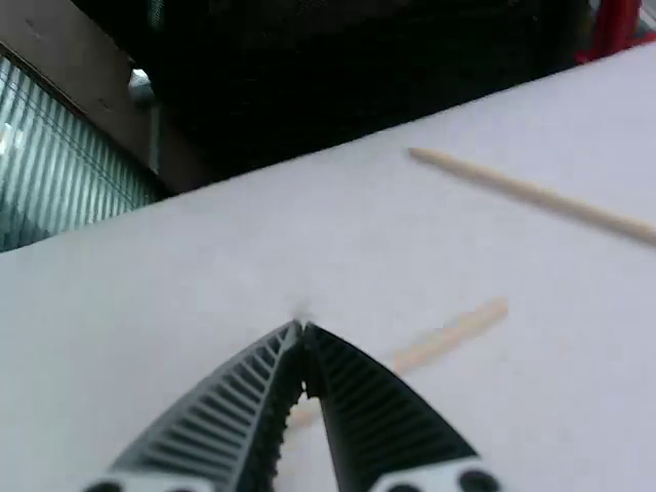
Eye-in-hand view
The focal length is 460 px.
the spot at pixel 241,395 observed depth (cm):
10.2
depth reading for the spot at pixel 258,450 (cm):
9.3
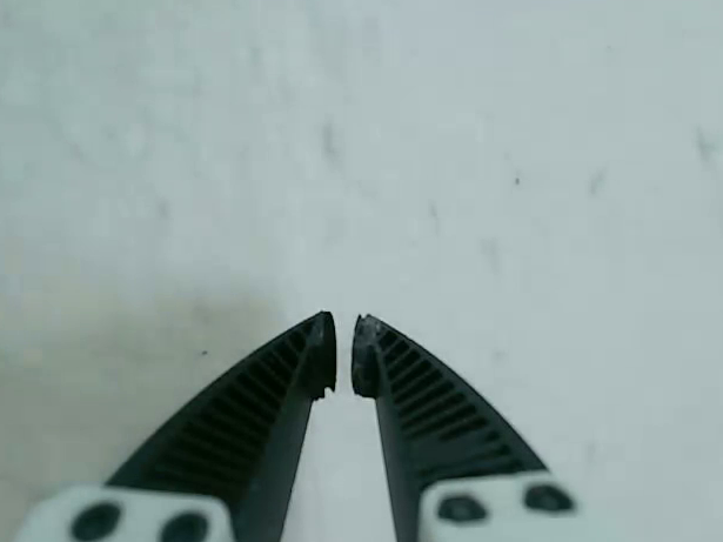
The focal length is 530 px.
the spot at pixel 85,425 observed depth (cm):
13.0
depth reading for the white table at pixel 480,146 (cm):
18.1
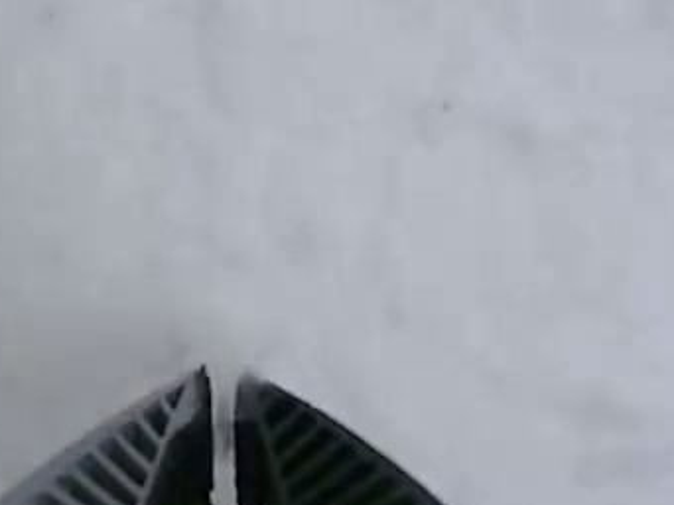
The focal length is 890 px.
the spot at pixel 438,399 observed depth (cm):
17.0
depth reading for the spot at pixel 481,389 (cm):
17.0
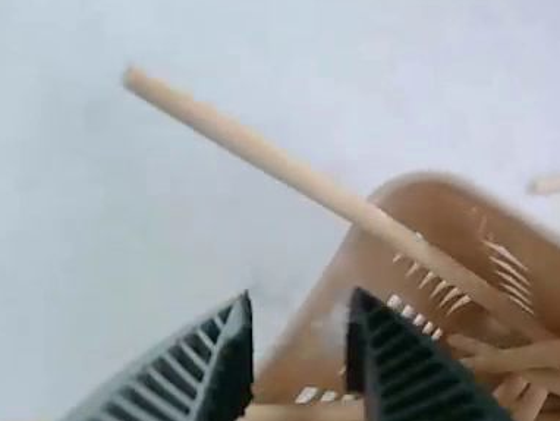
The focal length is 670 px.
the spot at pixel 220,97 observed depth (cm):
32.4
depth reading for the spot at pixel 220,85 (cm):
32.6
